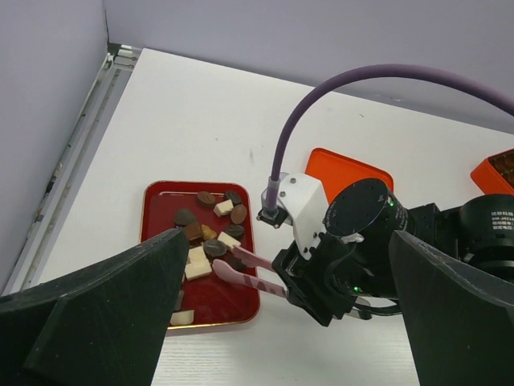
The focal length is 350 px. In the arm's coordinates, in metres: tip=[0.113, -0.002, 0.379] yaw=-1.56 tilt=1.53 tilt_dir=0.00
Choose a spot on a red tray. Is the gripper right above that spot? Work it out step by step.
Red tray: at (220, 304)
Where the gripper would land: (217, 378)
Offset right in the image ≈ -0.010 m
Offset up in the image ≈ 0.095 m
Image right, in the arm's axes = (cos(yaw), sin(yaw)) = (cos(-1.56), sin(-1.56)) = (0.011, -1.000)
Image up, in the arm's axes = (-sin(yaw), cos(yaw)) = (1.000, 0.011)
Move = offset right × image right + offset up × image up = -0.010 × (0.011, -1.000) + 0.095 × (1.000, 0.011) = (0.095, 0.011) m
New position = tip + move = (0.113, -0.002) + (0.095, 0.011) = (0.208, 0.009) m
Length of the move = √(0.095² + 0.011²) = 0.096 m
Lined up (within 0.02 m)? 0.096 ≥ 0.02, so no
